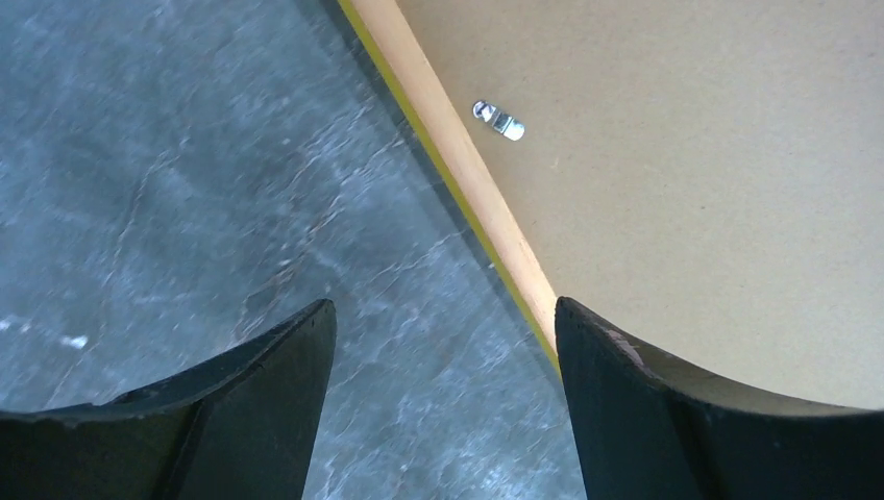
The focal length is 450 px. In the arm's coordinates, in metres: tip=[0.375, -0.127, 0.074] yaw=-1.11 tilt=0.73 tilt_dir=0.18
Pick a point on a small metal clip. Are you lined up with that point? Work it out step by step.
Small metal clip: at (505, 124)
Where the gripper would land if it went straight down: (410, 265)
Gap right in the picture ≈ 0.043 m
Gap up in the picture ≈ 0.065 m
Picture right, in the arm's axes = (cos(yaw), sin(yaw)) = (cos(-1.11), sin(-1.11)) = (0.445, -0.896)
Picture up, in the arm's axes = (-sin(yaw), cos(yaw)) = (0.896, 0.445)
Move = gap right × picture right + gap up × picture up = 0.043 × (0.445, -0.896) + 0.065 × (0.896, 0.445) = (0.077, -0.010) m
Target = tip + move = (0.375, -0.127) + (0.077, -0.010) = (0.452, -0.137) m
Length of the move = √(0.077² + (-0.010)²) = 0.078 m
Lined up (within 0.02 m)? 0.078 ≥ 0.02, so no
